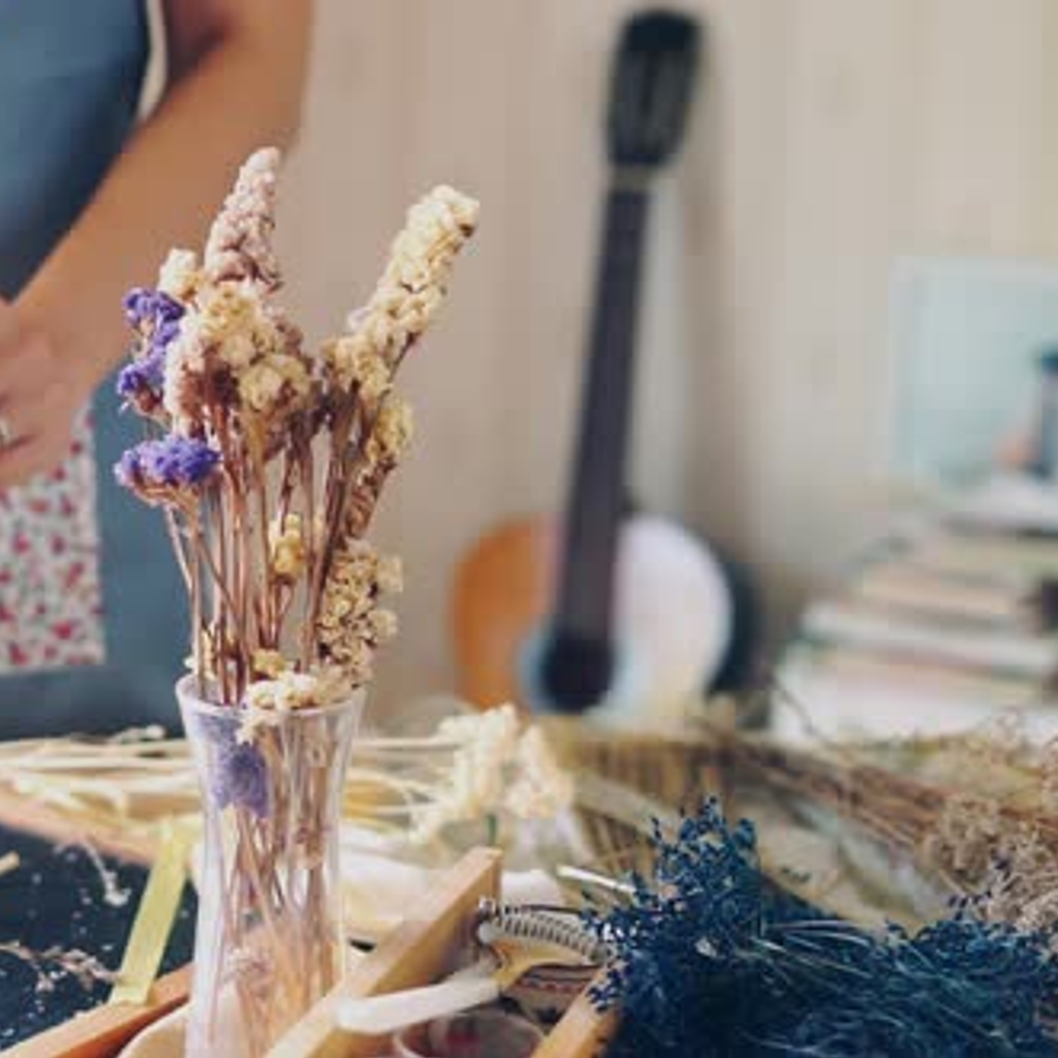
the acoustic guitar range from camera - 3.1 meters
more remote of the spot at column 110, row 23 and the spot at column 513, row 353 - the spot at column 513, row 353
depth of the spot at column 823, row 350 - 3.2 meters
dist the spot at column 455, row 62 to the acoustic guitar @ column 605, row 554 - 0.6 meters
camera-to-spot at column 455, row 62 distance - 3.3 meters
point-to-point distance the spot at column 110, row 23–the spot at column 823, row 350 - 1.6 meters
